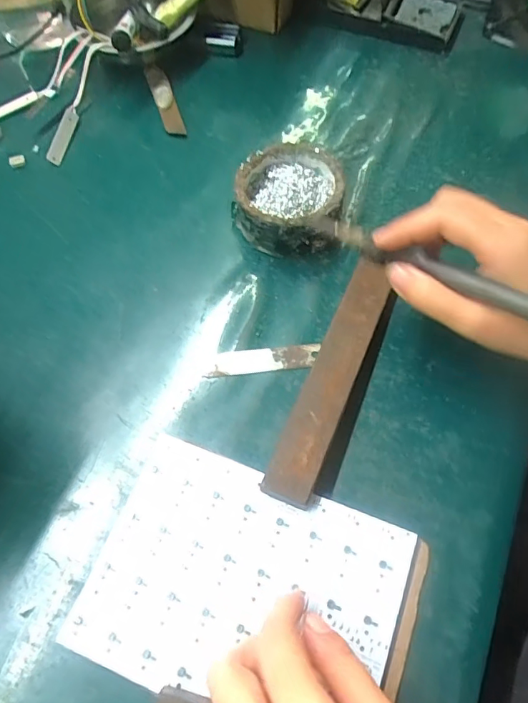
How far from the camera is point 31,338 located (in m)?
0.364

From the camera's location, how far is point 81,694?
0.267 metres

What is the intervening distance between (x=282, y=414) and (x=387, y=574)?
0.382 ft

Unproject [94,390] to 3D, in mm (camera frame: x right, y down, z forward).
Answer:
(-120, 28, 346)

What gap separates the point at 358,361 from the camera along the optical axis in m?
0.332

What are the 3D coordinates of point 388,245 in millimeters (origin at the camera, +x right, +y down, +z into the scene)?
(75, -64, 295)

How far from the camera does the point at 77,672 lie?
271 mm

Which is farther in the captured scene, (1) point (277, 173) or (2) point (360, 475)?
(1) point (277, 173)

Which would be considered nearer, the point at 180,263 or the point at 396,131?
the point at 180,263

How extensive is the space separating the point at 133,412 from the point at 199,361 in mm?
58

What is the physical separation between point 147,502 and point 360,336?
0.581ft

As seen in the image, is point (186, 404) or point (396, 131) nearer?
point (186, 404)

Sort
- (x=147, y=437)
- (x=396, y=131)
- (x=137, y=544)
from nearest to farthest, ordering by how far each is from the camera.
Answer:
(x=137, y=544)
(x=147, y=437)
(x=396, y=131)

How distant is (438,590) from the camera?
28.4 centimetres

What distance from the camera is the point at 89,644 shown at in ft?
0.875

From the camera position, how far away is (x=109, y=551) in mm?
290

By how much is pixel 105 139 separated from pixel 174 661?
0.425 metres

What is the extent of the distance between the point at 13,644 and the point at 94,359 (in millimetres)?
181

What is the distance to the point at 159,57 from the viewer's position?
0.488 metres

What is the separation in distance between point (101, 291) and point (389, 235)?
22.2 cm

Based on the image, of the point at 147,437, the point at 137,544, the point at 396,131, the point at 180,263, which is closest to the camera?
the point at 137,544

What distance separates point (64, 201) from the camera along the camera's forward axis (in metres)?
0.420

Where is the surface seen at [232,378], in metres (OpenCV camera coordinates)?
(-0.023, 0.019, 0.348)
